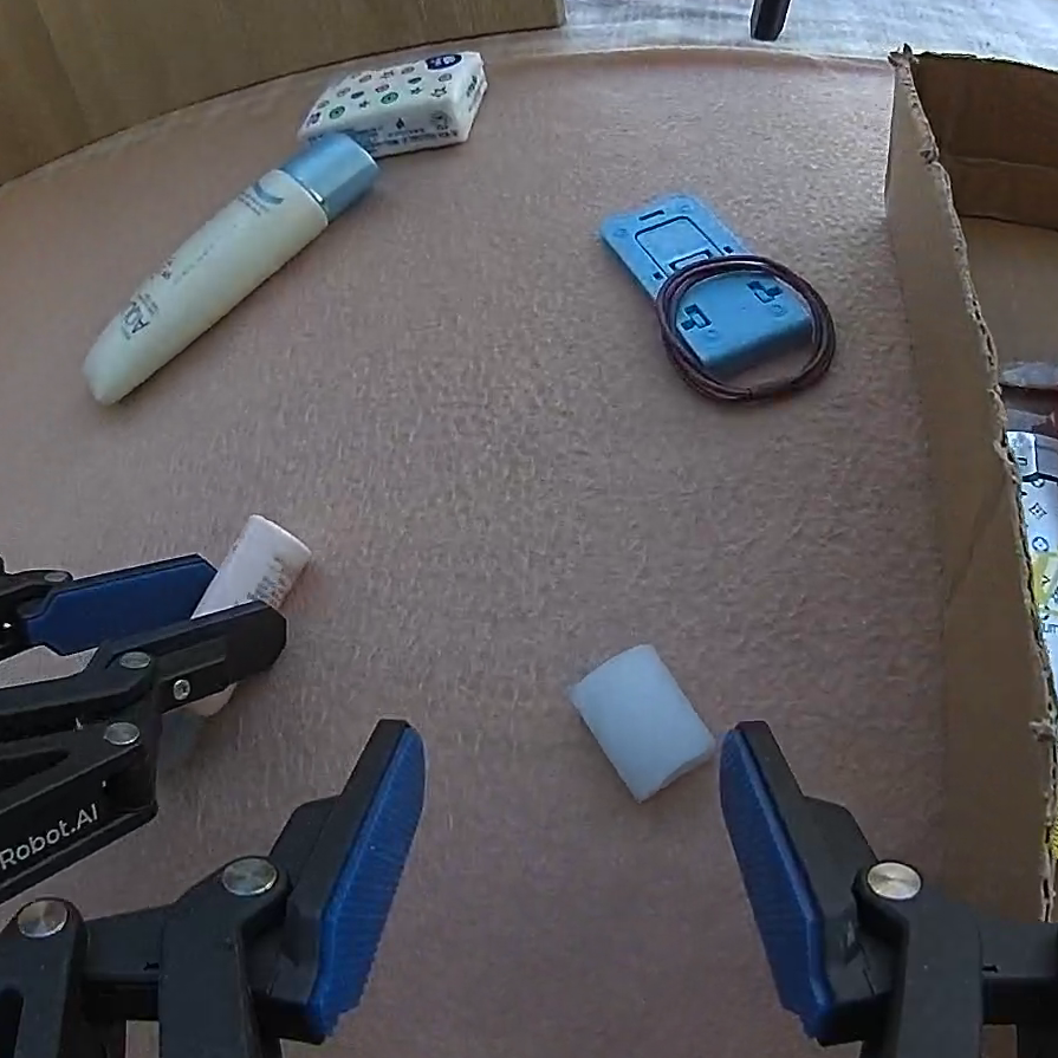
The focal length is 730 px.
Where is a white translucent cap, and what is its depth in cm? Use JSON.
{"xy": [641, 722], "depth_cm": 14.7}
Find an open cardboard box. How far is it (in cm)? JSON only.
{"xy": [955, 390], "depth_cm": 13.9}
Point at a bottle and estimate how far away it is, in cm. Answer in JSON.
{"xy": [258, 563], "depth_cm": 18.0}
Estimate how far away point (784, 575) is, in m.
0.166
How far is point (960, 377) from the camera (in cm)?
13.3
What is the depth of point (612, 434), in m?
0.192
